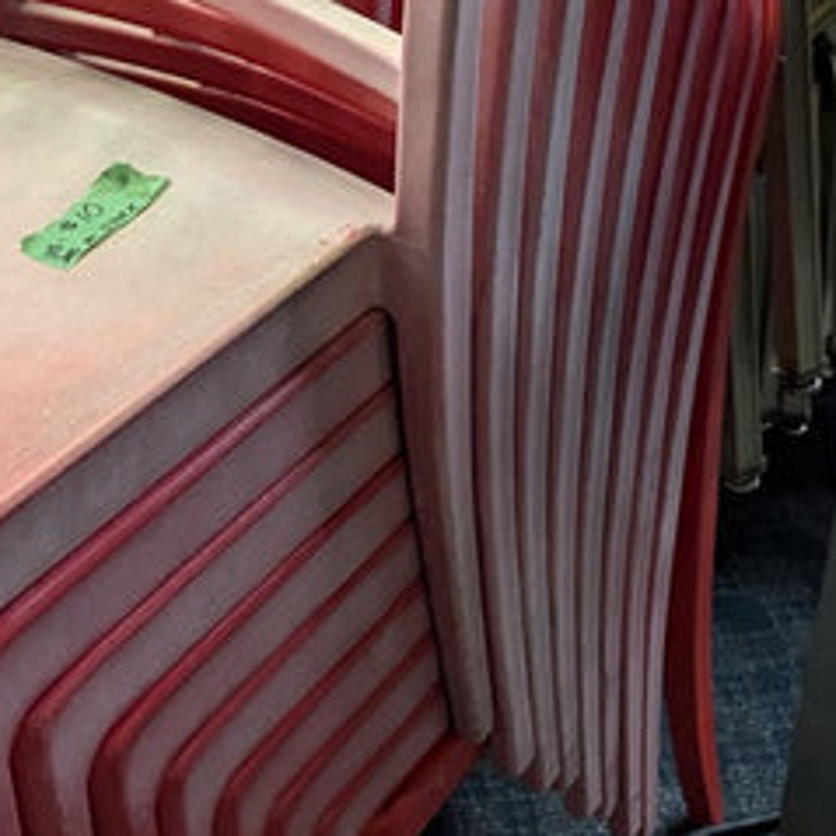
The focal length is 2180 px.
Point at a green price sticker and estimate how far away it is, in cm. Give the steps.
Location: (96, 215)
Edges: (29, 257), (166, 176)
Size in the image = sqrt((166 - 29)**2 + (257 - 176)**2) = 159 px
Actual size ~ 8.3 cm
Depth = focal length * actual size / size in the image = 2180 * 8.3 / 159 = 113.8 cm
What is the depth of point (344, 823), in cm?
118.8
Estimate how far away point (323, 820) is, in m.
1.178
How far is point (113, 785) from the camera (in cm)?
103.5
